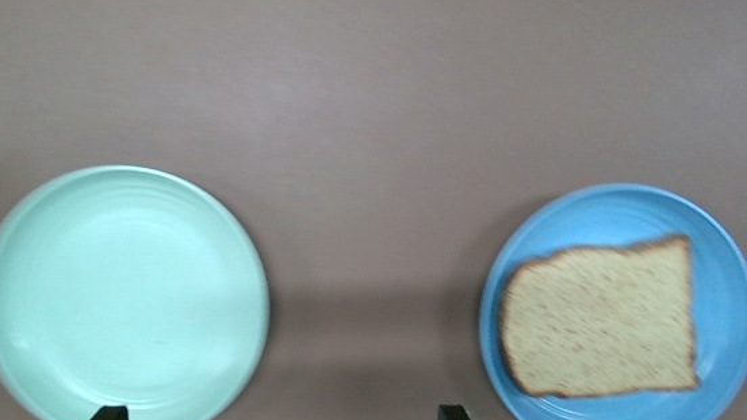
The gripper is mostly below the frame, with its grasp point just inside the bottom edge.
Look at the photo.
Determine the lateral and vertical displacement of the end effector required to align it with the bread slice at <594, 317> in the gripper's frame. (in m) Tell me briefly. Go 0.211 meters right and 0.028 meters down.
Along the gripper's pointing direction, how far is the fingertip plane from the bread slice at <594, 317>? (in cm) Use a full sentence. The axial distance from the jaws to the bread slice at <594, 317> is 21.3 centimeters.
